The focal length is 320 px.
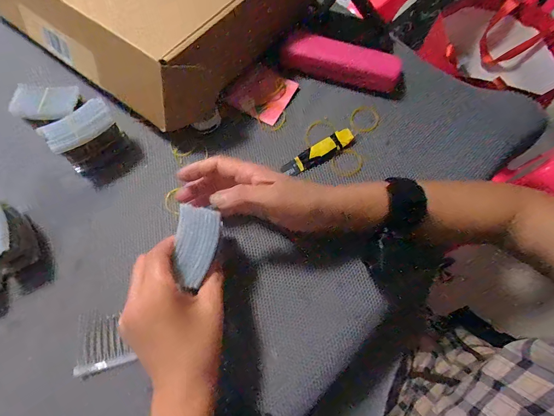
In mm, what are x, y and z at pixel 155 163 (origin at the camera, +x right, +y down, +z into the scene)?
(-144, -52, 376)

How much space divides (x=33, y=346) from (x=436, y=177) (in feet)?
1.54

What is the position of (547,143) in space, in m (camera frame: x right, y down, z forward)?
(0.193, -0.046, 0.226)

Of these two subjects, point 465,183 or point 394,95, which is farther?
point 394,95

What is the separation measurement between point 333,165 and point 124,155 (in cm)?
24.4

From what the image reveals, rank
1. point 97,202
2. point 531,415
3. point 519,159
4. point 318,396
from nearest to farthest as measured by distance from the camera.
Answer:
point 531,415 < point 519,159 < point 318,396 < point 97,202

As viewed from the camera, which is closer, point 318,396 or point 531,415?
point 531,415

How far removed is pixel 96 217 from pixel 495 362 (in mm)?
415

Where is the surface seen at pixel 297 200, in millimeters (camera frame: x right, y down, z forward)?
(18, -7, 274)

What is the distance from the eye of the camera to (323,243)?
1.075ft

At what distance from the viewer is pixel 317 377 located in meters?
0.33

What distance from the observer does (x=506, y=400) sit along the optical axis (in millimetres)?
229

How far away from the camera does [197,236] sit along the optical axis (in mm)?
271

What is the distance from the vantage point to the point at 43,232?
0.34m

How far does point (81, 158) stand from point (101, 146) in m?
0.03

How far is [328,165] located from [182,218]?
182 mm

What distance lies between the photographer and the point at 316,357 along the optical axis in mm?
332

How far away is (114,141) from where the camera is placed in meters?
0.37

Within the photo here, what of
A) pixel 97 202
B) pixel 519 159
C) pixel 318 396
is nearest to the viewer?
pixel 519 159

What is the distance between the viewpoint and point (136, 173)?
1.222 ft

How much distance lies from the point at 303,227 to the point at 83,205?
24.8 centimetres

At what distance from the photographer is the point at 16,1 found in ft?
1.22

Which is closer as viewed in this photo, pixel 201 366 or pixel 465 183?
pixel 201 366
